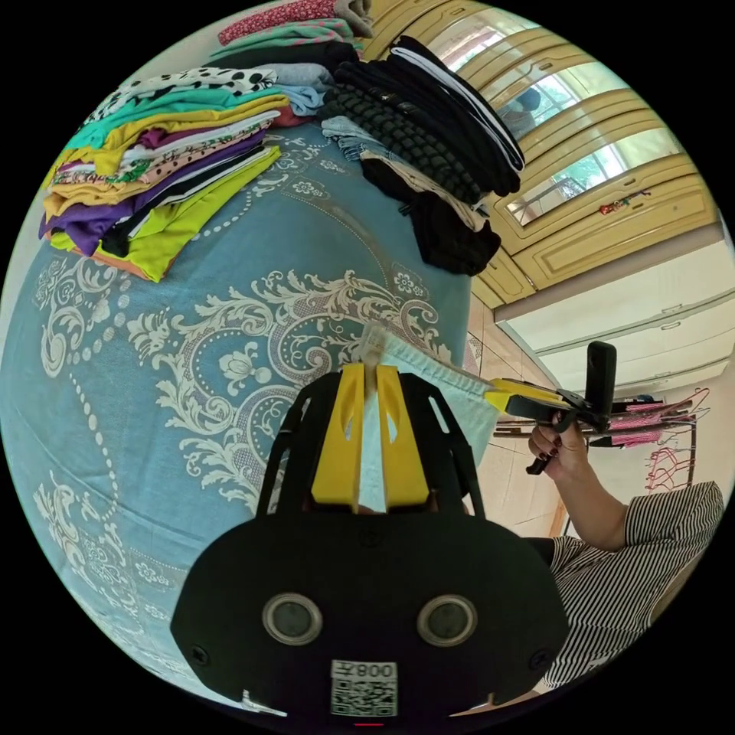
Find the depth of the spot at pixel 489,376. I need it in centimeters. 135.0cm.
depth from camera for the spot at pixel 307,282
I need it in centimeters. 27.2cm.
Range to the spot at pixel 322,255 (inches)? 11.3in.
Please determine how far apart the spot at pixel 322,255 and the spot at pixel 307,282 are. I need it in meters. 0.056m.
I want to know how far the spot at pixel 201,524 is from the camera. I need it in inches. 6.6in.
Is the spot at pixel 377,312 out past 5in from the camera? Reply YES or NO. YES.
